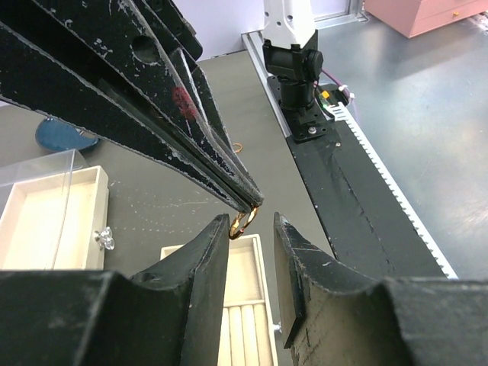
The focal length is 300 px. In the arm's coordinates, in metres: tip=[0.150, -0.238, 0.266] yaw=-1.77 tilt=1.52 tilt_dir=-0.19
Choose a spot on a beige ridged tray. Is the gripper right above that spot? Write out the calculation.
Beige ridged tray: at (248, 345)
Where the gripper would land: (249, 221)
Offset right in the image ≈ -0.039 m
Offset up in the image ≈ -0.018 m
Image right, in the arm's axes = (cos(yaw), sin(yaw)) = (cos(-1.77), sin(-1.77)) = (-0.198, -0.980)
Image up, in the arm's axes = (-sin(yaw), cos(yaw)) = (0.980, -0.198)
Move = offset right × image right + offset up × image up = -0.039 × (-0.198, -0.980) + (-0.018) × (0.980, -0.198) = (-0.010, 0.042) m
New position = tip + move = (0.150, -0.238) + (-0.010, 0.042) = (0.140, -0.196) m
Distance to move = √((-0.010)² + 0.042²) = 0.043 m
Lined up (within 0.02 m)? 0.043 ≥ 0.02, so no
